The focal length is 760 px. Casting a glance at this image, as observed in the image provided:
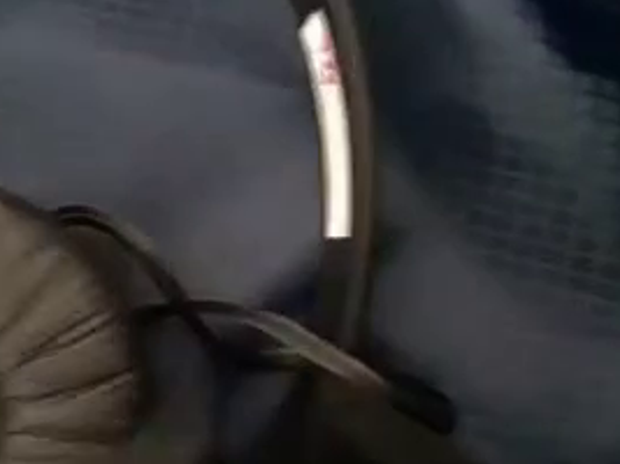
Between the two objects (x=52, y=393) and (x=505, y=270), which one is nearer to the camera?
(x=52, y=393)

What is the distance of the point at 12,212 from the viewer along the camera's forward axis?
10.1 cm

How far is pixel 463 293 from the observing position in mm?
127

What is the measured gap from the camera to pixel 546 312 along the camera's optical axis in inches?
5.03

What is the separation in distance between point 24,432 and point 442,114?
0.08 m

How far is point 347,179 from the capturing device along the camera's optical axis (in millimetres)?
122

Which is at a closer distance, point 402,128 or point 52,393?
point 52,393

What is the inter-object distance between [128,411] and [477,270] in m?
0.06

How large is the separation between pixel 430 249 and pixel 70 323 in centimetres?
5.9

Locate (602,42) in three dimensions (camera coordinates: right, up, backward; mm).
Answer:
(46, 30, -131)

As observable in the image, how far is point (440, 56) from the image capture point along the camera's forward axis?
0.13m

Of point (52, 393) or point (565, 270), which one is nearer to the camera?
point (52, 393)

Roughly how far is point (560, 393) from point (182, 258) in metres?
0.07

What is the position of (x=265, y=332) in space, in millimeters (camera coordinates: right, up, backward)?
(-7, -16, -118)

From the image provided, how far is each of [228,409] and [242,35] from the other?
6.3 cm

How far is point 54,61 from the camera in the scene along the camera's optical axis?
0.428 ft

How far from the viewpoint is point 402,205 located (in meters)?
0.13

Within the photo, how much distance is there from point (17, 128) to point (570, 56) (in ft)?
0.31

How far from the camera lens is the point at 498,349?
12.7 cm

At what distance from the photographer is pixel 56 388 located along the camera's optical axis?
0.323ft

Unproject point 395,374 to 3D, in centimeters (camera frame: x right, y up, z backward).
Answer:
(1.3, -2.3, -12.1)
